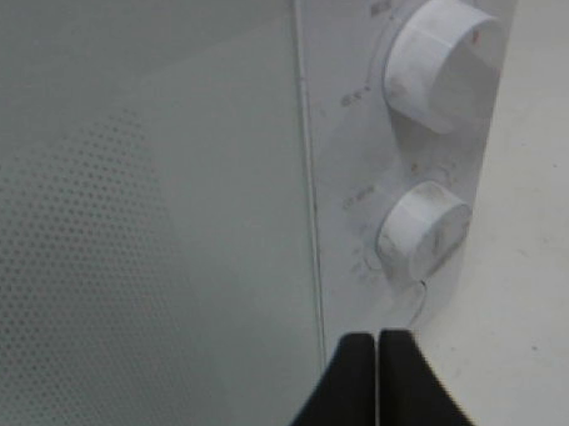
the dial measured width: 4cm
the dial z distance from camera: 24cm
